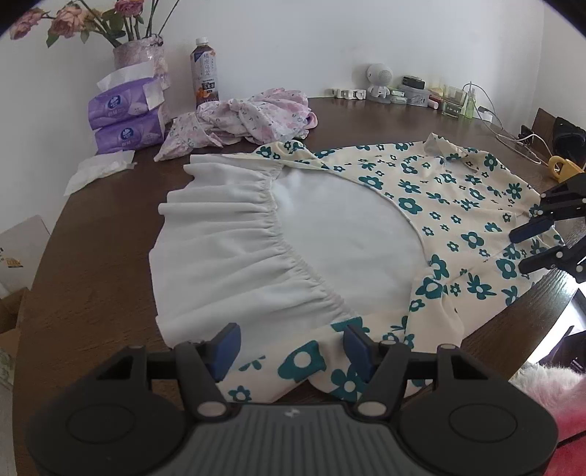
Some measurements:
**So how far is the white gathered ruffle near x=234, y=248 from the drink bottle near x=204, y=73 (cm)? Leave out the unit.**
55.4

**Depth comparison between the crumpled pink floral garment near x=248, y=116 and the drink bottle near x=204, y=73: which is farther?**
drink bottle

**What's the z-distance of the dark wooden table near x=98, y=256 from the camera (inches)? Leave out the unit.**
9.7

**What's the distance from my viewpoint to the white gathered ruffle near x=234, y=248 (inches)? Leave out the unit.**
9.5

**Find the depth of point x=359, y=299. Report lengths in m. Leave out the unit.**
0.209

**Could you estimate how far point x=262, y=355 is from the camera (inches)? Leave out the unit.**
6.8

